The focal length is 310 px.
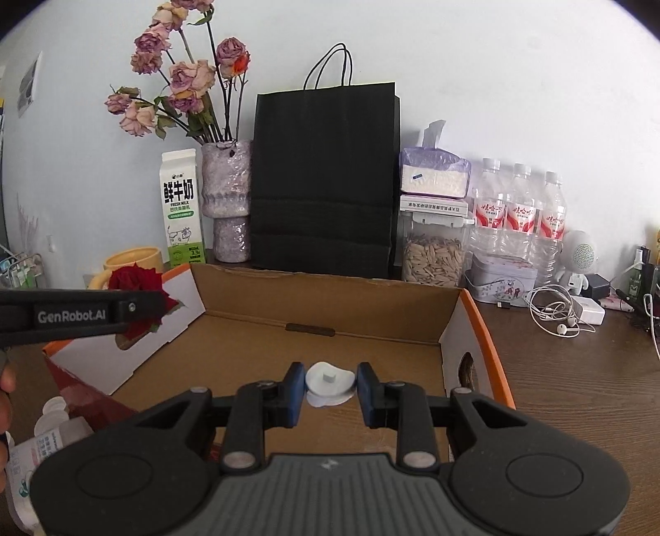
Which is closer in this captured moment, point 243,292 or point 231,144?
point 243,292

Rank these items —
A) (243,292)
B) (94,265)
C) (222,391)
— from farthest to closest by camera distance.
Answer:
(94,265), (243,292), (222,391)

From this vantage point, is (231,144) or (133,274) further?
(231,144)

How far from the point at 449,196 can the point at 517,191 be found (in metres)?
0.167

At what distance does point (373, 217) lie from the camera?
18.12 inches

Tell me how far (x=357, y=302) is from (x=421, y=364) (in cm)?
9.2

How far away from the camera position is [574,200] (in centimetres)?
42.9

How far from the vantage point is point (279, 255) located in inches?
21.36

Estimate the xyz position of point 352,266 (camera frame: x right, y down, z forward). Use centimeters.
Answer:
(3.6, -5.1, 50.3)

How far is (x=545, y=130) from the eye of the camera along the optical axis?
40.0 cm

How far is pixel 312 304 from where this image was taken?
0.336 meters

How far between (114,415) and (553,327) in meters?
0.500

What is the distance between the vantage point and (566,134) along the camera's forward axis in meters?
0.386

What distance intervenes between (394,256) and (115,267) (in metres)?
0.430

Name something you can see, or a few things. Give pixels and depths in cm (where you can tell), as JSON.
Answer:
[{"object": "box", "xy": [330, 313], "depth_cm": 33.6}, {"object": "small bottle", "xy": [45, 441]}, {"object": "rose", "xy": [138, 282], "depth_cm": 17.7}]

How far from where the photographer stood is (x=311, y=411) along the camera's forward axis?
0.237m

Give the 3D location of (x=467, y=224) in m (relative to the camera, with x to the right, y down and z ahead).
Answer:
(0.200, -0.107, 0.410)

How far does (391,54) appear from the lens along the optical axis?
1.426ft
